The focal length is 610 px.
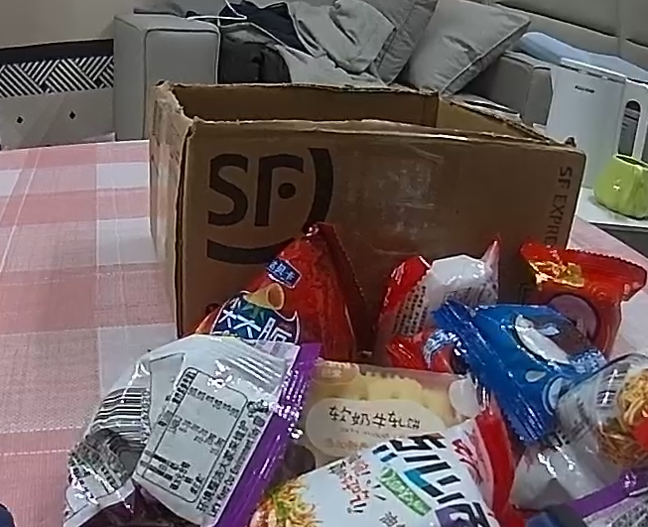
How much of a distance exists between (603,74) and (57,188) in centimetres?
120.3

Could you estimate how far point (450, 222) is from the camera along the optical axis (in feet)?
1.095

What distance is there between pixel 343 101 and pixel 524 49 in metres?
2.488

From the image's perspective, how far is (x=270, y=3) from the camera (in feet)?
8.105

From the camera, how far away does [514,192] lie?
341 mm

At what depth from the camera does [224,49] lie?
6.476 ft

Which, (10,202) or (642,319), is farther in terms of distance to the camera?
(10,202)

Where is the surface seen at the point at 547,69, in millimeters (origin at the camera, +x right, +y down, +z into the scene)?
(924, -807, 2315)

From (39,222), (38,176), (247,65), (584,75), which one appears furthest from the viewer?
(247,65)

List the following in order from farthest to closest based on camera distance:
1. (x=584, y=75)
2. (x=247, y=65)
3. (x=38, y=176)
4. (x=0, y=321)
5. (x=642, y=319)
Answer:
1. (x=247, y=65)
2. (x=584, y=75)
3. (x=38, y=176)
4. (x=642, y=319)
5. (x=0, y=321)

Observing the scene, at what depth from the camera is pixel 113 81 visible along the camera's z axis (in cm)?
236.0

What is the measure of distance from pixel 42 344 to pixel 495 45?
2.490m

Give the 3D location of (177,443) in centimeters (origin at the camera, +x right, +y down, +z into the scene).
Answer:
(-5.1, 6.2, 20.2)

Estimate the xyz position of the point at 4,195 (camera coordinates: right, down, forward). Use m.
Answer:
(-0.334, -0.079, 0.578)

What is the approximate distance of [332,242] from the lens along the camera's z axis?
0.985 ft

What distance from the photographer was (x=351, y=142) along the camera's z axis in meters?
0.300

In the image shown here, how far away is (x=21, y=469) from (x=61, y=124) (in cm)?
261.4

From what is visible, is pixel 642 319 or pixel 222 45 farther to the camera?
pixel 222 45

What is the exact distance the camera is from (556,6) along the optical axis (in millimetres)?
3008

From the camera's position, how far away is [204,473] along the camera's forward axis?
19.7 cm

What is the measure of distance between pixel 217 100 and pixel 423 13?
2.185 meters

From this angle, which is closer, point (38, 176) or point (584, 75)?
point (38, 176)

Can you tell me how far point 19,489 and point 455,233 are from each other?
262mm
